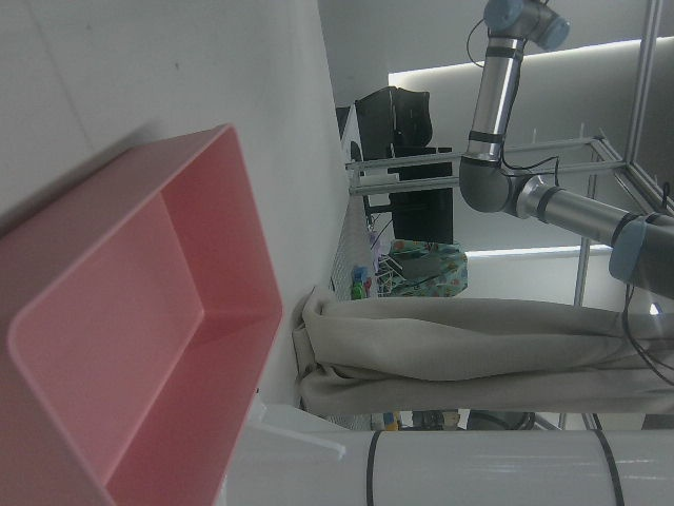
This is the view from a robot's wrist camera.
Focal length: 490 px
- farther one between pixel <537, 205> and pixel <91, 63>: Pixel <537, 205>.
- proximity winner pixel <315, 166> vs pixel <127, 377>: Pixel <127, 377>.
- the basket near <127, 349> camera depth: 0.45 meters.
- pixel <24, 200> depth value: 0.34 meters.
